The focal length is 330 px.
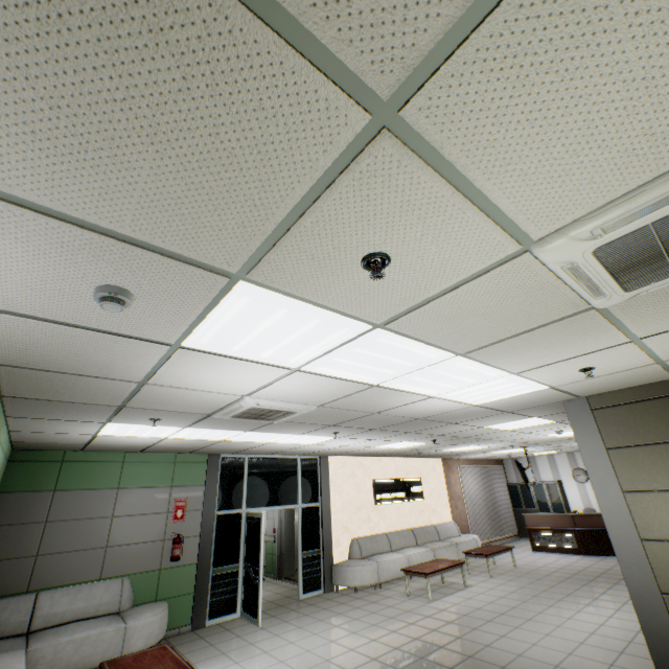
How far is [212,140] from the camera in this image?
1.02 meters

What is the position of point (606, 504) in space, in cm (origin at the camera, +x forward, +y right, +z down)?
(413, 336, 210)

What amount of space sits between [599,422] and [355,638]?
531 centimetres

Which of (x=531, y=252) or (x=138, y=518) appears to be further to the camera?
(x=138, y=518)

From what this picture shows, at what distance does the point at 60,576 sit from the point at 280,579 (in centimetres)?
626

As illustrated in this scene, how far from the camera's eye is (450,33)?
82cm

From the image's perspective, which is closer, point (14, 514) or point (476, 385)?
point (476, 385)

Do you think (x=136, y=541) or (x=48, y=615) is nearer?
(x=48, y=615)

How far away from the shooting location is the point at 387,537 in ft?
33.1

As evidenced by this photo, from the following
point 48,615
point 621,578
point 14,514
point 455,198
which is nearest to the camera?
point 455,198

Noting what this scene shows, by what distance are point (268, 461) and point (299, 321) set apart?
7.74 meters

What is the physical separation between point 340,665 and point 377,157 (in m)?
6.63

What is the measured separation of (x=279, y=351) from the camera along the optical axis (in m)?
2.55

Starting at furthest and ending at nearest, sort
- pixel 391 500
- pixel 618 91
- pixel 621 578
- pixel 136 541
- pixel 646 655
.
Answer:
pixel 391 500 → pixel 621 578 → pixel 136 541 → pixel 646 655 → pixel 618 91

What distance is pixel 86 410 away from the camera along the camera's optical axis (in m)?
3.78

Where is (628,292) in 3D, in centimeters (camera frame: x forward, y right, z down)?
(190, 168, -24)

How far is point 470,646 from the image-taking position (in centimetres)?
523

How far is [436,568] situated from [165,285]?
360 inches

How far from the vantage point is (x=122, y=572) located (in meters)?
6.25

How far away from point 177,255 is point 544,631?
7.90 metres

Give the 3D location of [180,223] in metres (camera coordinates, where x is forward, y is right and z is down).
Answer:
(1.32, -0.61, -0.44)

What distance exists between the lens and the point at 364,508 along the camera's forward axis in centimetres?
1020

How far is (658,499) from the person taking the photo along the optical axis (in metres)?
3.82
